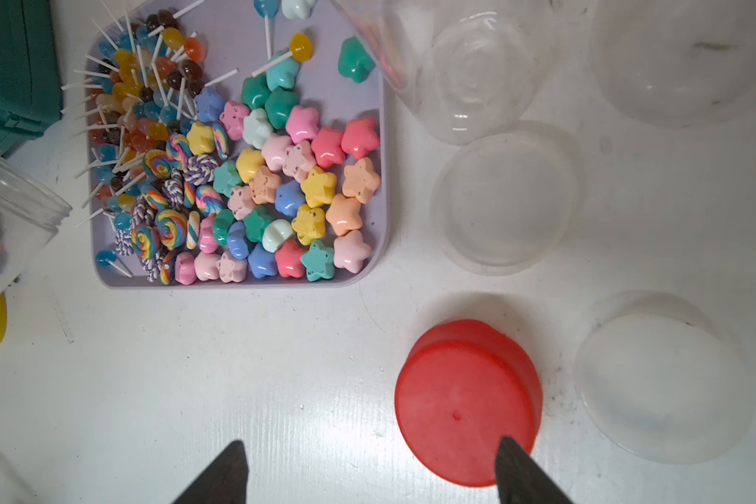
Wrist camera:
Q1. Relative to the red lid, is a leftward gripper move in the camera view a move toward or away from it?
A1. away from

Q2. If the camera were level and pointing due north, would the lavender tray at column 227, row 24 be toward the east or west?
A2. west

